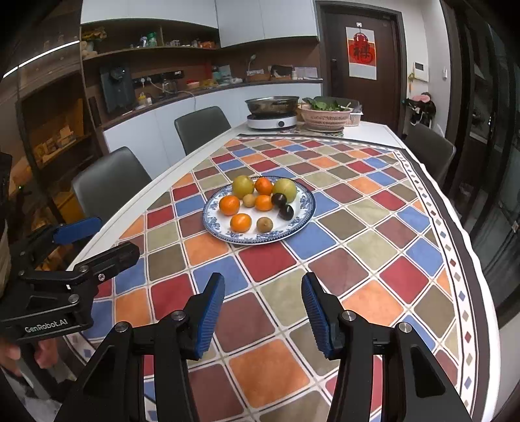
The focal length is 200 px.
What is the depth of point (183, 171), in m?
0.60
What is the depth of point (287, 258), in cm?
29.3
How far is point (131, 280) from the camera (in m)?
0.28
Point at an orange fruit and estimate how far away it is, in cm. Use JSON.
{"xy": [230, 204], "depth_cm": 36.6}
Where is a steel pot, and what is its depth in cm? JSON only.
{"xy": [271, 106], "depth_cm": 76.6}
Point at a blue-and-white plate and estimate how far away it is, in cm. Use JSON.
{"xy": [215, 221], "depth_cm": 36.2}
